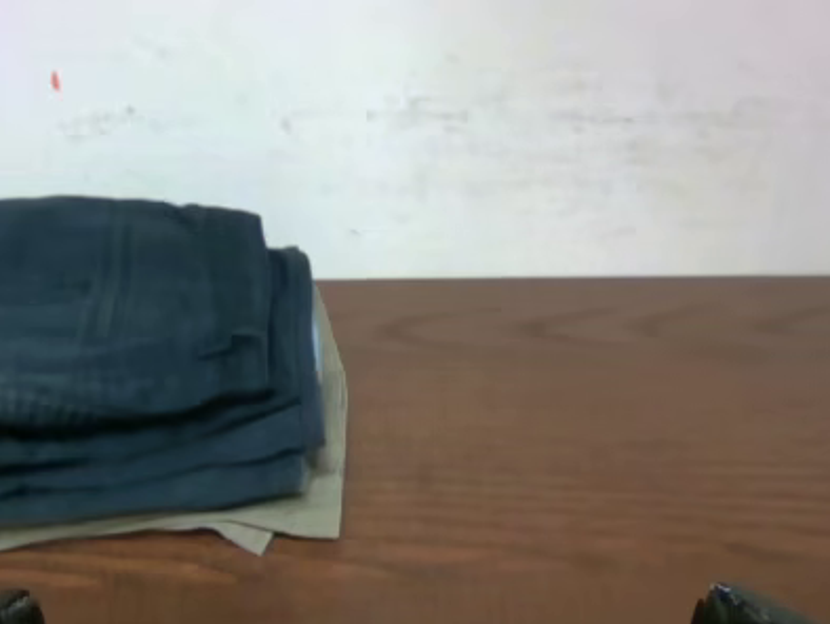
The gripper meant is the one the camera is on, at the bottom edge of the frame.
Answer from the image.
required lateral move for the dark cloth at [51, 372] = left
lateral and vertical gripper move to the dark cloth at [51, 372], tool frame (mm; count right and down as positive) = [-154, 69]
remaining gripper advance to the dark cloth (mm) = 225
